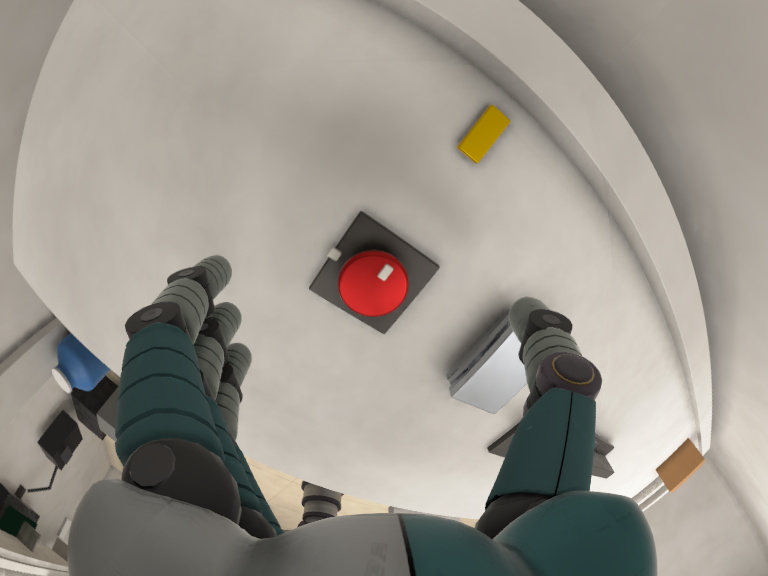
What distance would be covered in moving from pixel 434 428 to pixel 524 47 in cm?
45.3

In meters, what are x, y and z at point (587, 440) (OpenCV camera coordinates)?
(0.077, 0.058, 0.080)

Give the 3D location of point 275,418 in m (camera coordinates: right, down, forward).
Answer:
(-0.152, 0.183, 0.361)

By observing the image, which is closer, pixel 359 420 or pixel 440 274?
pixel 440 274

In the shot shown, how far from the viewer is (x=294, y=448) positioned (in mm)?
391

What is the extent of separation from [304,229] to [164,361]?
0.203 m

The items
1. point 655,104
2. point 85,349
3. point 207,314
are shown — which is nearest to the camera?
point 207,314

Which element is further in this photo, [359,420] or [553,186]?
[359,420]

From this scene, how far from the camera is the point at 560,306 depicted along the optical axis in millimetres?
303

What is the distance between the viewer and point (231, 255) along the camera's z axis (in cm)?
26.5

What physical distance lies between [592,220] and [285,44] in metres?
0.359

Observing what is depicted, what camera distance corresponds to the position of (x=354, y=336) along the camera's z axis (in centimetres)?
30.7

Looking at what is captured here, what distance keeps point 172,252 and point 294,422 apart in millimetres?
272

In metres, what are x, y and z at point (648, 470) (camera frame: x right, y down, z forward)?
(1.065, 0.735, 0.650)

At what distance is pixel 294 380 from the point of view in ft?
1.086

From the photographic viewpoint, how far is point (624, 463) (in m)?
0.546

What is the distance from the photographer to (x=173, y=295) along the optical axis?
0.115m

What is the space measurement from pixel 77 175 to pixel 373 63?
39.4cm

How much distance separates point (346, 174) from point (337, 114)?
5.5 cm

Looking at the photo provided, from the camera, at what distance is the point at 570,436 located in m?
0.081

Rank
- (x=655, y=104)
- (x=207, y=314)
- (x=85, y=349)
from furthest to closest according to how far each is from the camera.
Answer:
(x=85, y=349) → (x=655, y=104) → (x=207, y=314)

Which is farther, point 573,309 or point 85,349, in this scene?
point 85,349

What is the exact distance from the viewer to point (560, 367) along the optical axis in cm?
11.5
